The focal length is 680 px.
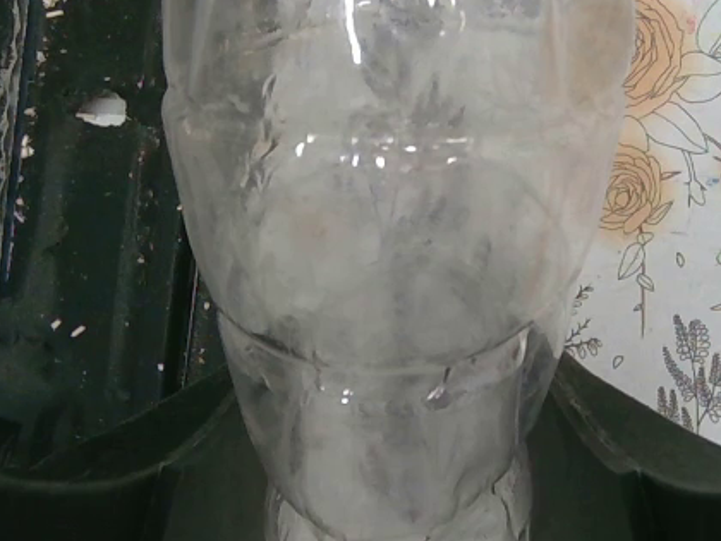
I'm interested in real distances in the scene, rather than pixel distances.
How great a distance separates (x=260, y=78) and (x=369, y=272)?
0.02m

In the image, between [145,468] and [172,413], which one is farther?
[172,413]

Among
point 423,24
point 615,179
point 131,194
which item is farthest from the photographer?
point 131,194

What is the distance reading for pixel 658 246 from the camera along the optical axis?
0.20 meters

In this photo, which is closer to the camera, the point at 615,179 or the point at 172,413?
the point at 172,413

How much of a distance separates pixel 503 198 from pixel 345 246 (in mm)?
17

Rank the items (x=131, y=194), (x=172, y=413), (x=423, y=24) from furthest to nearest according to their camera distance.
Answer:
(x=131, y=194) > (x=172, y=413) > (x=423, y=24)

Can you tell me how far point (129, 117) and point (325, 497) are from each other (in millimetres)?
184

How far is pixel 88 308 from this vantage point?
0.777ft

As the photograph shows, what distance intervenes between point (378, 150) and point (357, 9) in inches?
0.53

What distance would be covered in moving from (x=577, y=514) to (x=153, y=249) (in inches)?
7.22

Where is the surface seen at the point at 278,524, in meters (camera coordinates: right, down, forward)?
(-0.011, 0.036, 0.097)

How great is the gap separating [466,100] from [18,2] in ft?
0.73

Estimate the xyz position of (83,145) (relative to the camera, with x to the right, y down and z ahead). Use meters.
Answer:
(-0.094, -0.043, 0.234)

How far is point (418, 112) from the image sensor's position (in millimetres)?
64

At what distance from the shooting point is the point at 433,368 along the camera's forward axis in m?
0.07

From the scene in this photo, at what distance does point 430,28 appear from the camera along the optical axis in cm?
6.3

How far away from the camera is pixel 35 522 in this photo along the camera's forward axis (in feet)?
0.15

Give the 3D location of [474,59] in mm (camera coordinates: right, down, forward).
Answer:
(11, -20, 64)

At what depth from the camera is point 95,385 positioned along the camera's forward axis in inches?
9.36

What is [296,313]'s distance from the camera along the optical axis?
2.80 inches

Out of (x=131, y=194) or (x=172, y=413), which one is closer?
(x=172, y=413)

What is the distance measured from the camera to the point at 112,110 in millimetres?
232
